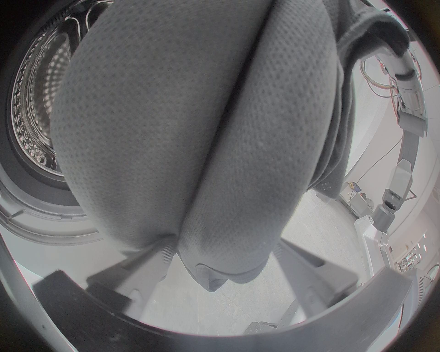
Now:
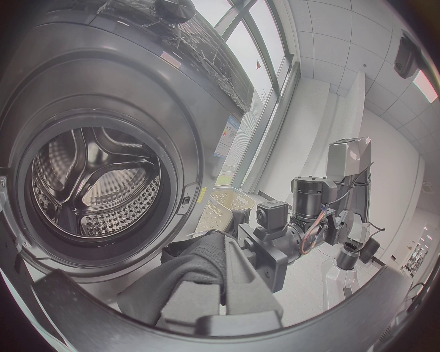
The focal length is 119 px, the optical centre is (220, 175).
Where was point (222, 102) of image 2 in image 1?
out of view
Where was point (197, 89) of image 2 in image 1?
out of view
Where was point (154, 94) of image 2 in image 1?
out of view
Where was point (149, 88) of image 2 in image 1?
out of view
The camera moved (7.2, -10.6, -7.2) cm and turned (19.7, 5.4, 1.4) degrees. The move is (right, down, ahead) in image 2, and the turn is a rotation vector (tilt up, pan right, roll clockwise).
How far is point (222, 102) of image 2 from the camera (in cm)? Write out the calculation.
In image 1: out of view, so can't triangulate
Depth by eye: about 23.2 cm
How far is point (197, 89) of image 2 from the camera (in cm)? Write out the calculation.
In image 1: out of view, so can't triangulate
Depth by eye: about 17.4 cm
